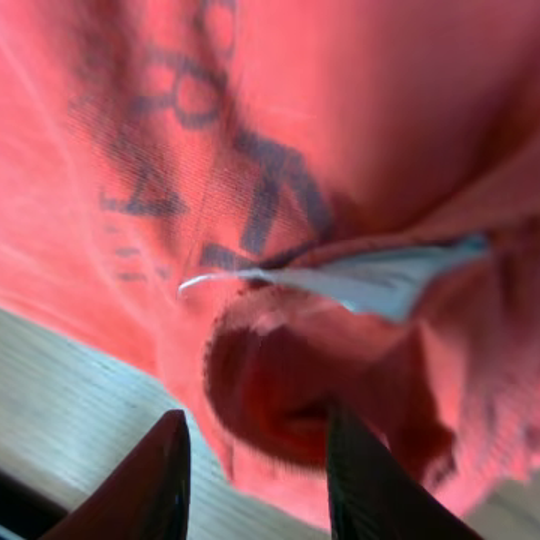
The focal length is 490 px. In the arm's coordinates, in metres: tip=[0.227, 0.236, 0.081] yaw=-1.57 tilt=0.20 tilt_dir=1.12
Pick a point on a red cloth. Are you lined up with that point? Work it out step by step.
Red cloth: pixel (425, 132)
Spot straight below the gripper: (300, 279)
Offset right in the image ≈ 0.035 m
Offset up in the image ≈ 0.055 m
Image right, in the arm's axes = (cos(yaw), sin(yaw)) = (cos(-1.57), sin(-1.57)) = (0.001, -1.000)
Image up, in the arm's axes = (-sin(yaw), cos(yaw)) = (1.000, 0.001)
Move = offset right × image right + offset up × image up = 0.035 × (0.001, -1.000) + 0.055 × (1.000, 0.001) = (0.055, -0.035) m
Goal = tip + move = (0.227, 0.236) + (0.055, -0.035) = (0.282, 0.201) m
Length of the move = √(0.055² + (-0.035)²) = 0.065 m
Lined up (within 0.02 m)? 0.065 ≥ 0.02, so no
